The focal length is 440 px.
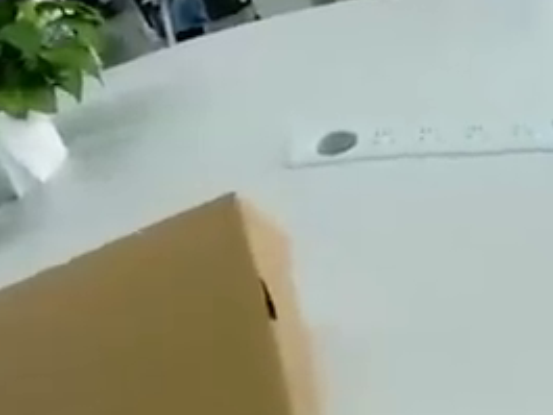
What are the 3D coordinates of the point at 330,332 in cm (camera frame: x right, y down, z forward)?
(3.2, 6.9, 24.0)

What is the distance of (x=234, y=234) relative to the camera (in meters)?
0.17

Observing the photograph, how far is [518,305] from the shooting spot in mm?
216

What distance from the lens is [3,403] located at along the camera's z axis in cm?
13.4

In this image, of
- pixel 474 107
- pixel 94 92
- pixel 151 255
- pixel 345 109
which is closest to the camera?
pixel 151 255

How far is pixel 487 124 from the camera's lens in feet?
1.18

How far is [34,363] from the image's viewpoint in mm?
145

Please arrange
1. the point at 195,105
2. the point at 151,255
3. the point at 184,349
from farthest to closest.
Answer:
the point at 195,105 → the point at 151,255 → the point at 184,349

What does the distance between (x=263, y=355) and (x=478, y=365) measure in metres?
0.14

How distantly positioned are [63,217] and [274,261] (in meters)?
0.37

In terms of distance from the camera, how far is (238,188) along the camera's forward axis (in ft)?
1.27

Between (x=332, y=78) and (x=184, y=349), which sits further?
(x=332, y=78)

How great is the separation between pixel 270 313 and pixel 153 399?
4.5cm

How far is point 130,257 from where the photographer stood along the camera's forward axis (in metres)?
0.18

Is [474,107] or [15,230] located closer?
[474,107]

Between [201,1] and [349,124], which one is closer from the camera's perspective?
[349,124]

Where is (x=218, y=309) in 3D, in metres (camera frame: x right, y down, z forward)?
(-0.019, 0.034, 0.141)

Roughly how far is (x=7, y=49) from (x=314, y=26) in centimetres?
51.4

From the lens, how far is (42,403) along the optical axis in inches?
5.09

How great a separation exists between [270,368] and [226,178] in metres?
0.30

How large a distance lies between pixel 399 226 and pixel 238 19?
4200 mm

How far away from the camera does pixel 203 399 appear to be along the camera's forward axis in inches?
4.56

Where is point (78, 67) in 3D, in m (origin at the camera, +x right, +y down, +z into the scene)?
(-0.251, -0.195, 0.524)
